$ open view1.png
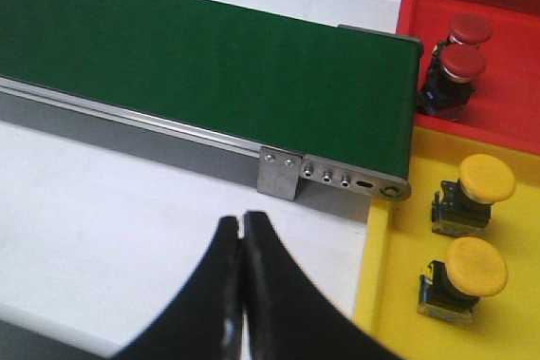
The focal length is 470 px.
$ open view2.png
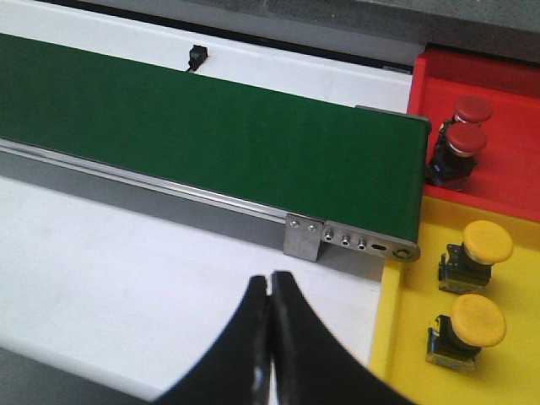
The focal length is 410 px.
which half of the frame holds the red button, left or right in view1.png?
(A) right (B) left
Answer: A
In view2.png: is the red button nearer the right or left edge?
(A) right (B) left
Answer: A
